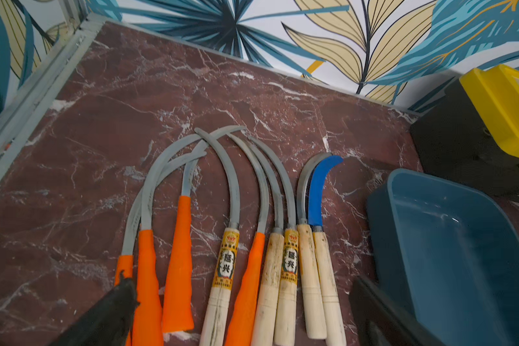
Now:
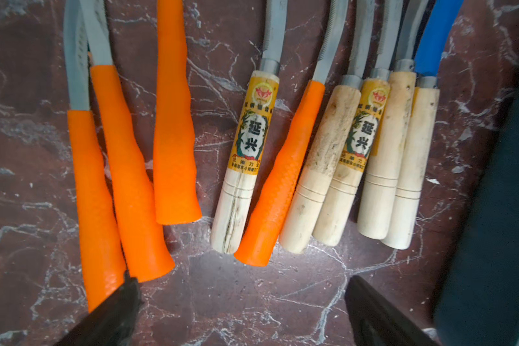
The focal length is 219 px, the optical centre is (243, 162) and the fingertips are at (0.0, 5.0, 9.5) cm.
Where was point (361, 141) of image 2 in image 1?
[289, 263]
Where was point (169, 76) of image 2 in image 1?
[181, 233]
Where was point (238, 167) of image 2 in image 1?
[218, 284]
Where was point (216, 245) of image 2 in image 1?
out of view
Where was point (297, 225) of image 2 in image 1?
[261, 329]
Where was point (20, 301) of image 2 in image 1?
out of view
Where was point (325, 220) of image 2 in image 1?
[279, 324]
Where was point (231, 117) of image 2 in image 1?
[213, 256]
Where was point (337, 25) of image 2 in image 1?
[265, 204]
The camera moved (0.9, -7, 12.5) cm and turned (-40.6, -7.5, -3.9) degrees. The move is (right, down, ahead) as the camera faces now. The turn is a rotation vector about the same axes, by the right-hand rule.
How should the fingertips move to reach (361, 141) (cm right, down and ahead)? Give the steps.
In image 1: (289, 263)
Lens distortion: small
Corrected for the turn = (289, 263) rotated by (40.6, 7.5, 3.9) degrees = (316, 104)
Disparity in x = 316 - 361 = -45 px
Pixels from centre = 316 - 243 = 73 px
Depth = (focal length * move right - pixels from centre * move ahead) / disparity = (219 * 0.9 - 73 * 12.5) / (-45) = (197.1 - 912.5) / (-45) = -715.4 / (-45) = 15.9 cm
Right of the camera = (x - centre x) * depth / focal length = (361 - 243) * 15.9 / 219 = 8.6 cm
Down from the camera = (y - centre y) * depth / focal length = (141 - 162) * 15.9 / 219 = -1.5 cm
Offset = (right, down, depth) - fingertips = (8.6, -1.5, 15.9) - (0.0, 5.0, 9.5) = (8.6, -6.5, 6.4) cm
Between the fingers? no
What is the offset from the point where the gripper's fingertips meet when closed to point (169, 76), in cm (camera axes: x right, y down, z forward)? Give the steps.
In image 1: (181, 233)
Lens distortion: small
Corrected for the turn = (181, 233) rotated by (40.6, 7.5, 3.9) degrees = (211, 67)
Disparity in x = 211 - 169 = 42 px
Pixels from centre = 211 - 243 = -32 px
Depth = (focal length * move right - pixels from centre * move ahead) / disparity = (219 * 0.9 - (-32) * 12.5) / 42 = (197.1 - (-400)) / 42 = 597.1 / 42 = 14.2 cm
Right of the camera: about -4.8 cm
Down from the camera: about -5.2 cm
Offset = (right, down, depth) - fingertips = (-4.8, -5.2, 14.2) - (0.0, 5.0, 9.5) = (-4.8, -10.2, 4.7) cm
Between the fingers? no
